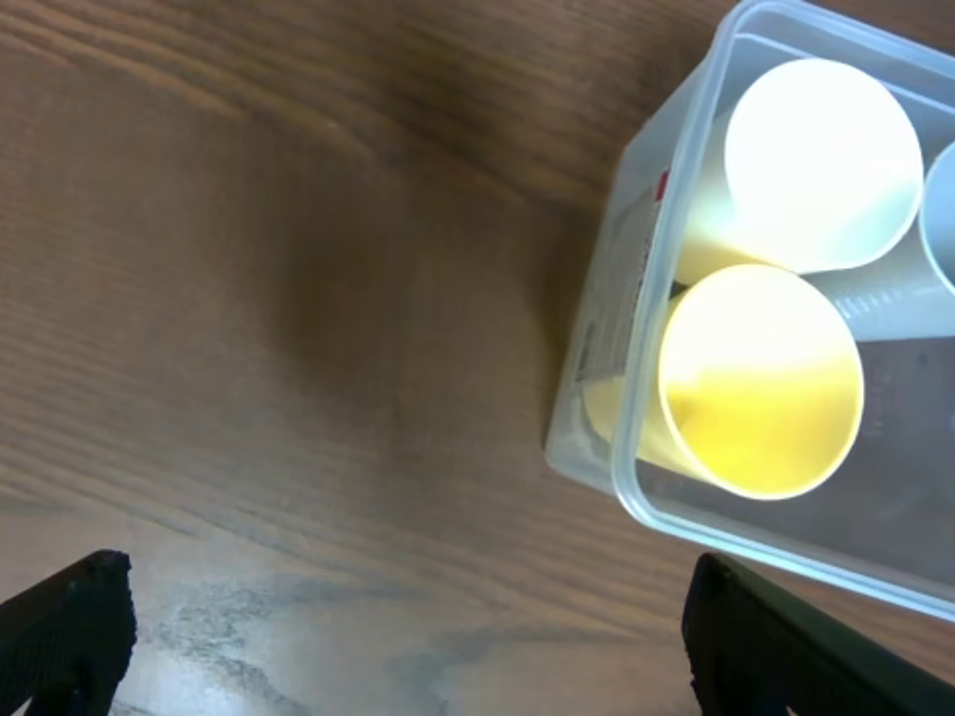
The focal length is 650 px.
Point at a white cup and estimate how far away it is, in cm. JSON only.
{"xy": [808, 185], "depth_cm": 22.5}
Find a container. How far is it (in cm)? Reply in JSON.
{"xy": [910, 530], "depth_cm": 31.1}
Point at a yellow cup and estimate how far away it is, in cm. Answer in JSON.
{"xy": [751, 420], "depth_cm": 25.8}
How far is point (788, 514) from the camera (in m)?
0.304
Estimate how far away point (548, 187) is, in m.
0.305
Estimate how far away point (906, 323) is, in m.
0.268
